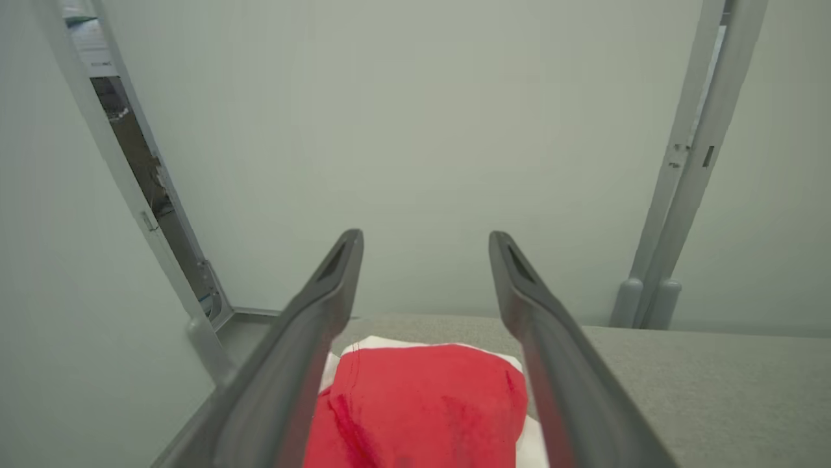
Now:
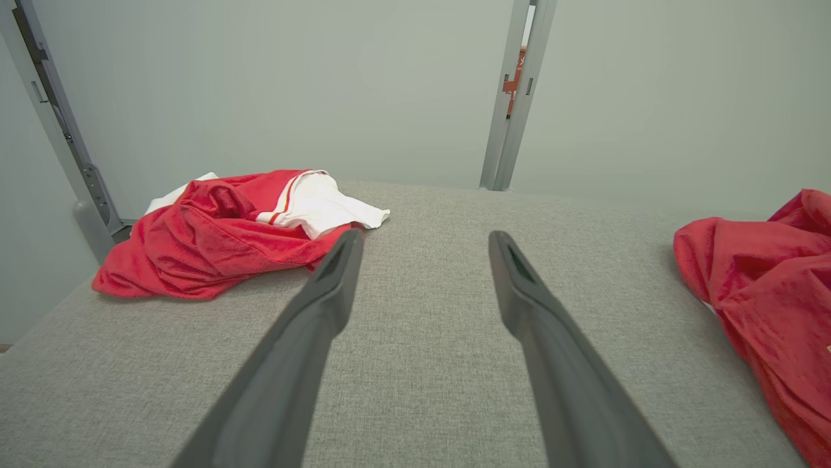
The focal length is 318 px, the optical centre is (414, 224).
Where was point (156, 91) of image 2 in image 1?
[259, 191]
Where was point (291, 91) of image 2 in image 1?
[397, 183]
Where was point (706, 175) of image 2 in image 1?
out of view
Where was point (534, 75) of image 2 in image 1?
[716, 142]
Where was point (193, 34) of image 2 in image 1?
[294, 134]
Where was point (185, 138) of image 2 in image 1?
[288, 233]
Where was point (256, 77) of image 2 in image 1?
[359, 172]
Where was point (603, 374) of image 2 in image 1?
on the gripper
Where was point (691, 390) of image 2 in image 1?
out of view
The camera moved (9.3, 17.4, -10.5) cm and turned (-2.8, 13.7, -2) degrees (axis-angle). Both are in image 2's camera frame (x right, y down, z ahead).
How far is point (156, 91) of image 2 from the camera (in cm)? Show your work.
In image 1: (259, 191)
Lens distortion: too large to triangulate
Estimated depth ≈ 66.2 cm
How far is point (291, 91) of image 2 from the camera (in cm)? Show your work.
In image 1: (397, 183)
Lens distortion: small
Corrected for the turn = (397, 183) rotated by (2.8, -13.7, 2) degrees = (320, 163)
Disparity in y = 163 - 91 = 72 px
Pixels from centre = 163 - 224 = -61 px
Depth = (focal length · move down - pixels from centre · move ahead) / disparity = (318 · 17.4 - (-61) · (-10.5)) / 72 = (5533.2 - 640.5) / 72 = 4892.7 / 72 = 68.0 cm
